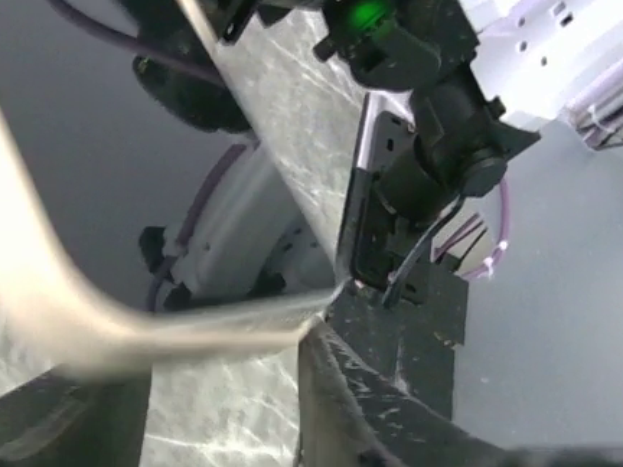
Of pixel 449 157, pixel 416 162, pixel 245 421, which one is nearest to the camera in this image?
pixel 245 421

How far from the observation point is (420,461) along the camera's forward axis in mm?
67

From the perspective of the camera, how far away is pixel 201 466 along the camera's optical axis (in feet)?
1.220

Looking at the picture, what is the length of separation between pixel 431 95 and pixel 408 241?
127 mm

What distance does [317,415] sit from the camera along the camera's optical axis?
92 mm

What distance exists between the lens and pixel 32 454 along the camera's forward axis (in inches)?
2.49

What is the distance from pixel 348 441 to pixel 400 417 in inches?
0.54

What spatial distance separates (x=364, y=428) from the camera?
8.0 cm

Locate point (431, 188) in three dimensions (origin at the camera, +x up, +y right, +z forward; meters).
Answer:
(0.036, 0.095, 0.510)

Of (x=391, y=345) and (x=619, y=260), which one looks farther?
(x=619, y=260)

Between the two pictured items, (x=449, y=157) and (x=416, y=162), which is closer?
(x=449, y=157)

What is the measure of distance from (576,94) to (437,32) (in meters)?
0.155

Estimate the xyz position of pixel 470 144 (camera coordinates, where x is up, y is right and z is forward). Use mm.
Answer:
(62, 110, 451)

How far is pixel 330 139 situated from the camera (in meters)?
0.577

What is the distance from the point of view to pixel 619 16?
0.381 meters

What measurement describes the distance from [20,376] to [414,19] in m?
0.289

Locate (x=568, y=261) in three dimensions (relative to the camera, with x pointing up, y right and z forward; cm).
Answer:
(-2.9, 25.7, 65.0)

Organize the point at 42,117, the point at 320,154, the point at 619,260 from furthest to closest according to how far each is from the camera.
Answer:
the point at 619,260 > the point at 320,154 > the point at 42,117

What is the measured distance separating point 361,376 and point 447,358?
42.1 cm

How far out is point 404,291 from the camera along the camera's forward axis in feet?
1.681

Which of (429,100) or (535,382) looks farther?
(535,382)

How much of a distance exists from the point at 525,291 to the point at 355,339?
20.5cm

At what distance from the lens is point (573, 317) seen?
23.92 inches
